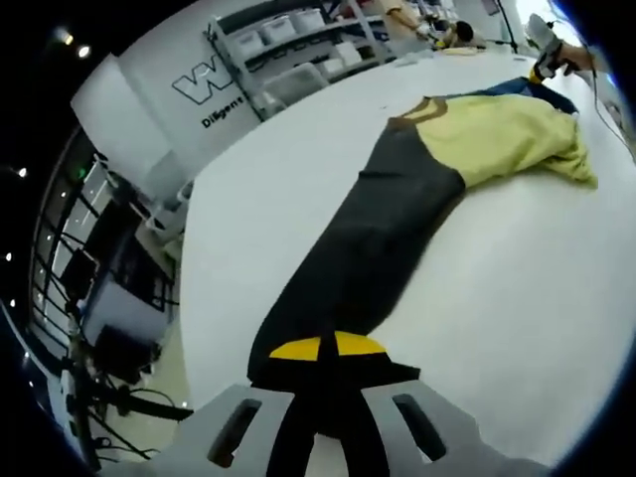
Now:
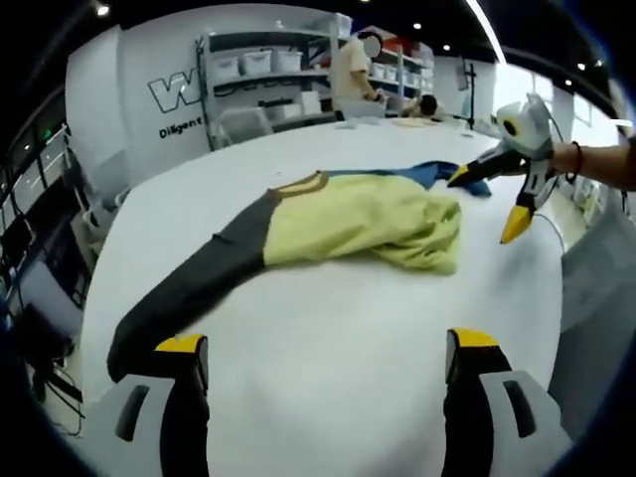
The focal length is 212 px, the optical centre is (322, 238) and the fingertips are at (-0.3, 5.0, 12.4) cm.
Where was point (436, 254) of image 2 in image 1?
[586, 166]
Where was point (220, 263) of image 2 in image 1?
[404, 199]
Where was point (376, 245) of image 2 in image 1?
[547, 157]
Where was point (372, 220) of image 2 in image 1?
[535, 131]
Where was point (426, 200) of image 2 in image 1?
[557, 112]
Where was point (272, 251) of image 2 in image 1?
[466, 170]
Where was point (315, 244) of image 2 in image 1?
[505, 158]
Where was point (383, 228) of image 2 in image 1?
[549, 138]
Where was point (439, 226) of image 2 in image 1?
[578, 137]
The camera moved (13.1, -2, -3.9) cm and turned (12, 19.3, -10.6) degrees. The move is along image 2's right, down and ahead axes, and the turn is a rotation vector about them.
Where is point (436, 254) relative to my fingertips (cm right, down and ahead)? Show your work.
Match in image 1: (586, 166)
Lens distortion: too large to triangulate
Depth ≈ 20.8 cm
Right of the camera ≈ 12.5 cm
Down from the camera ≈ 1.9 cm
From the fingertips = (right, down, depth) - fingertips = (12.5, 1.9, 20.8) - (-0.3, 5.0, 12.4) = (12.8, -3.1, 8.4) cm
Would closing now pinch that exact spot? no
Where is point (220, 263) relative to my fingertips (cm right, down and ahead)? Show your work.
Match in image 1: (404, 199)
Lens distortion: too large to triangulate
Depth ≈ 22.7 cm
Right of the camera ≈ -12.1 cm
Down from the camera ≈ 3.0 cm
From the fingertips = (right, down, depth) - fingertips = (-12.1, 3.0, 22.7) - (-0.3, 5.0, 12.4) = (-11.8, -2.0, 10.3) cm
Would closing now pinch that exact spot? no
